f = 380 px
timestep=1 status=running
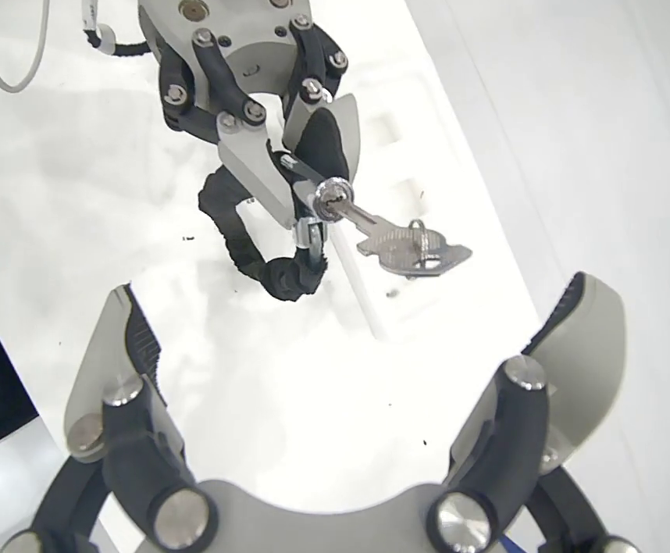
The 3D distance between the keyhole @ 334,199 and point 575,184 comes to 1.5 m.
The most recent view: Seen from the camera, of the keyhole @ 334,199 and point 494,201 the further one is point 494,201.
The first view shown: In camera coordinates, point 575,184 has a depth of 1.4 m.
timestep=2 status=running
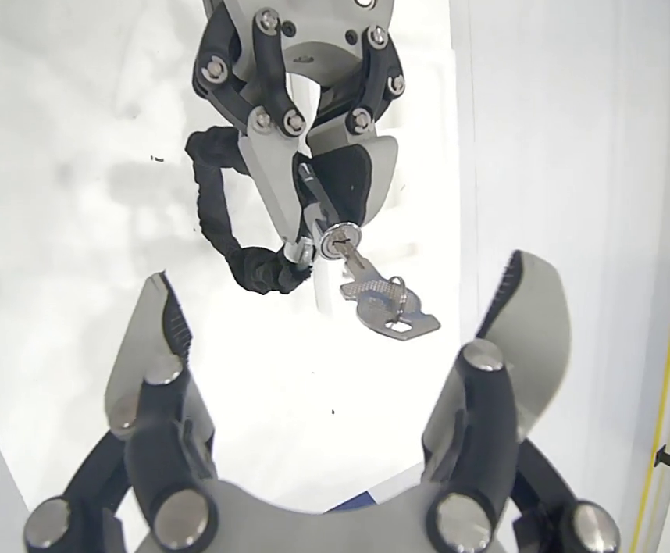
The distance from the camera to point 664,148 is 1.9 m.
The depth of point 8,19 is 0.3 m.
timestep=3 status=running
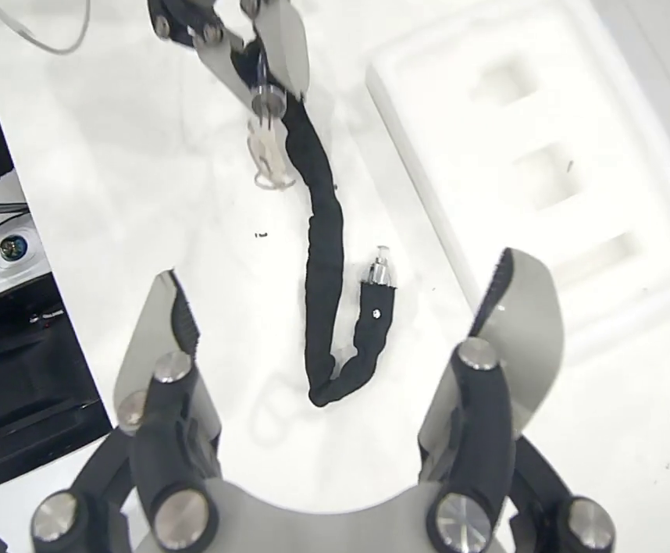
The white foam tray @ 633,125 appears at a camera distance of 0.3 m.
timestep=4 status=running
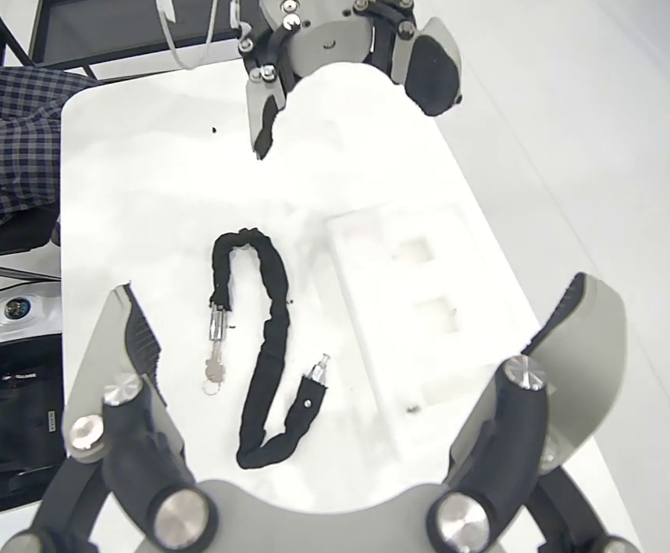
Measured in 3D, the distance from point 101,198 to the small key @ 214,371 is 0.3 m.
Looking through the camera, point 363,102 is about 0.6 m away.
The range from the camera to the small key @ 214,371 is 0.5 m.
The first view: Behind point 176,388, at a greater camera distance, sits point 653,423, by 1.0 m.
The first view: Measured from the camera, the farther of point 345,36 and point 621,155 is point 621,155.
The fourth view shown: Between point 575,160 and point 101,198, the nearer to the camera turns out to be point 101,198.
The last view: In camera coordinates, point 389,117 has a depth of 0.6 m.
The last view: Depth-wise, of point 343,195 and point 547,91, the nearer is point 343,195.
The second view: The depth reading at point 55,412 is 0.4 m.
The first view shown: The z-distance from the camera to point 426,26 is 1.2 m.
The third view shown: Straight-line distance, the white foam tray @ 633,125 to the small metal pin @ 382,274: 0.3 m.
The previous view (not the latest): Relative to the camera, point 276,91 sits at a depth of 0.2 m.
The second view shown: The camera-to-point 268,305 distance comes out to 0.5 m.
